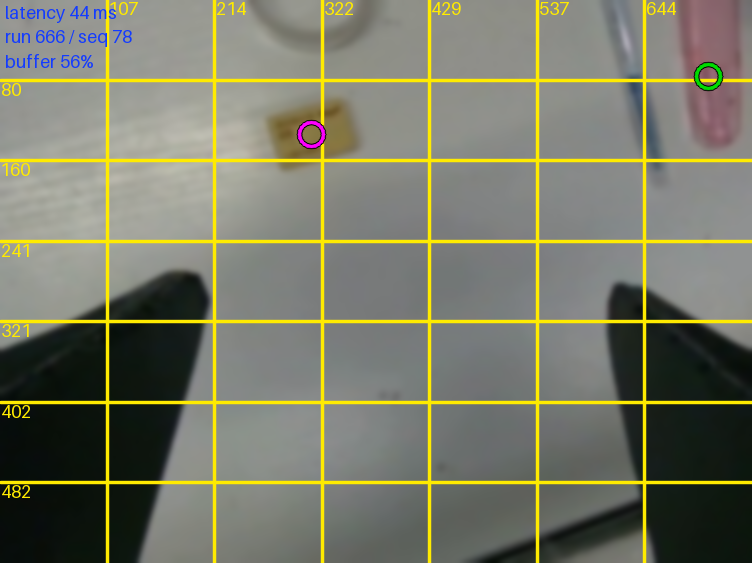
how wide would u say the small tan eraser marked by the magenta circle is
0.022 m

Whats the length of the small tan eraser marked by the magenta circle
0.032 m

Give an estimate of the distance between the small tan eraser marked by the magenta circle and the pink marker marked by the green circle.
0.181 m

